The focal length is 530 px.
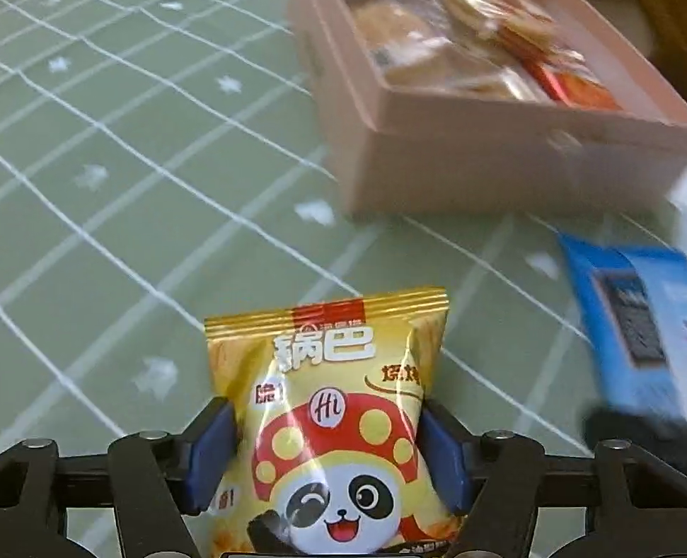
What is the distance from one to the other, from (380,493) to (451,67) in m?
0.205

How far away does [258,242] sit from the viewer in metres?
0.220

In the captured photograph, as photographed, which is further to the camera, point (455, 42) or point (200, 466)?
point (455, 42)

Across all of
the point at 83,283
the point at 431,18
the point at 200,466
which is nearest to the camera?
the point at 200,466

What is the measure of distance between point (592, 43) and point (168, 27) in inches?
11.37

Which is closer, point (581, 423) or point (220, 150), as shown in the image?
point (581, 423)

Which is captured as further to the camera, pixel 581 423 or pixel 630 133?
pixel 630 133

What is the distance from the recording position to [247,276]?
209 millimetres

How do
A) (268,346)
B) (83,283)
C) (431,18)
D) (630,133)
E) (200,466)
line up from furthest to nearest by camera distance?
(431,18)
(630,133)
(83,283)
(268,346)
(200,466)

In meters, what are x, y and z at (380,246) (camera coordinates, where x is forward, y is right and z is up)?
(0.228, 0.016, 0.014)

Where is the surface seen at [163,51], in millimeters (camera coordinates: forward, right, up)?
(294, -110, 141)

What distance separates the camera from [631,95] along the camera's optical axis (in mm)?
287

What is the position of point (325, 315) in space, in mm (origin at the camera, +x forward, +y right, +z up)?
(147, -5, -10)

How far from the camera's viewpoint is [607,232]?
0.868ft

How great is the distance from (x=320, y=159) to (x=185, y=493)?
0.633ft

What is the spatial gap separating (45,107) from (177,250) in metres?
0.132

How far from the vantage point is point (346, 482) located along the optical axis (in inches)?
4.73

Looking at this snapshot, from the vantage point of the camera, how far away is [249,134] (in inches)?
10.22

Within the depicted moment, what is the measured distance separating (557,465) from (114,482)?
0.081 metres

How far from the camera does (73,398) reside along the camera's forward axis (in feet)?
0.544

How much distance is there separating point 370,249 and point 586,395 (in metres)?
0.113

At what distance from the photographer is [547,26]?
0.950 feet

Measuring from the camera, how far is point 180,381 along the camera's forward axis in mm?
178
